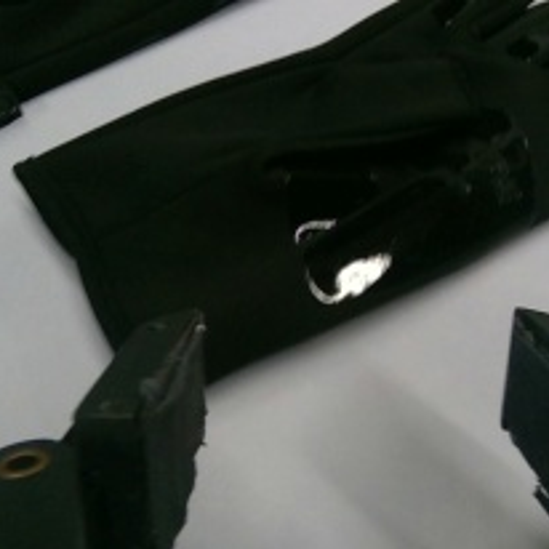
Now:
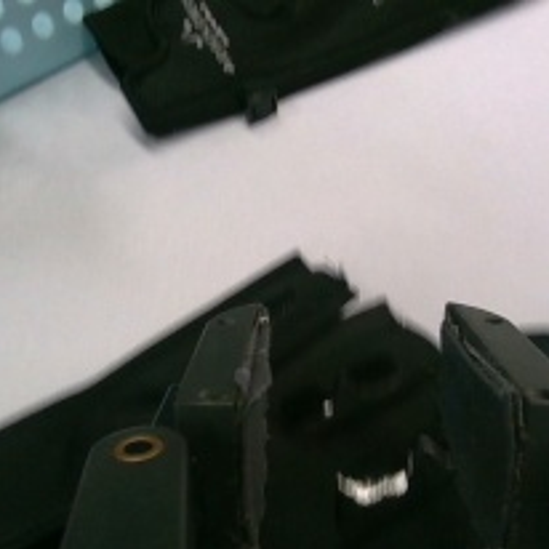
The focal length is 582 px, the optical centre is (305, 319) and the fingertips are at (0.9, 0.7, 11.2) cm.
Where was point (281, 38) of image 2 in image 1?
[21, 25]
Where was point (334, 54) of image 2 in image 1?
[87, 42]
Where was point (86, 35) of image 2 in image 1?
out of view
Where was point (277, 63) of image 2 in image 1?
[17, 57]
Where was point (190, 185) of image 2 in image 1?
out of view
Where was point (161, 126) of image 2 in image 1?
out of view
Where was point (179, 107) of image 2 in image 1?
out of view
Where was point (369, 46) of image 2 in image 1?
[129, 31]
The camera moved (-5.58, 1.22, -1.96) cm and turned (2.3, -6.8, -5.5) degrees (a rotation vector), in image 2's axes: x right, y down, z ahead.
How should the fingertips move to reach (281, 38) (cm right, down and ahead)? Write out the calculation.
In image 1: (21, 25)
Lens distortion: small
Corrected for the turn = (21, 25) rotated by (-2.3, 6.8, 5.5) degrees = (133, 45)
Parallax in x = 133 − 281 = -148 px
Pixels from centre = 133 − 305 = -172 px
Depth = (focal length × move right − pixels from centre × move ahead) / parallax = (582 × (-5.58) − (-172) × (-1.96)) / (-148) = (-3247.56 − 337.12) / (-148) = -3584.68 / (-148) = 24.2 cm
Right of the camera = (x − centre x) × depth / focal length = (281 − 305) × 24.2 / 582 = -1.0 cm
Down from the camera = (y − centre y) × depth / focal length = (38 − 319) × 24.2 / 582 = -11.7 cm
Offset = (right, down, depth) − fingertips = (-1.0, -11.7, 24.2) − (0.9, 0.7, 11.2) = (-1.9, -12.4, 13.0) cm
Between the fingers? no
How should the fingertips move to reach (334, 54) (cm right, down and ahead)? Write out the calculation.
In image 1: (87, 42)
Lens distortion: small
Corrected for the turn = (87, 42) rotated by (-2.3, 6.8, 5.5) degrees = (190, 63)
Parallax in x = 190 − 334 = -144 px
Pixels from centre = 190 − 305 = -115 px
Depth = (focal length × move right − pixels from centre × move ahead) / parallax = (582 × (-5.58) − (-115) × (-1.96)) / (-144) = (-3247.56 − 225.4) / (-144) = -3472.96 / (-144) = 24.1 cm
Right of the camera = (x − centre x) × depth / focal length = (334 − 305) × 24.1 / 582 = 1.2 cm
Down from the camera = (y − centre y) × depth / focal length = (54 − 319) × 24.1 / 582 = -11.0 cm
Offset = (right, down, depth) − fingertips = (1.2, -11.0, 24.1) − (0.9, 0.7, 11.2) = (0.3, -11.7, 12.9) cm
Between the fingers? no
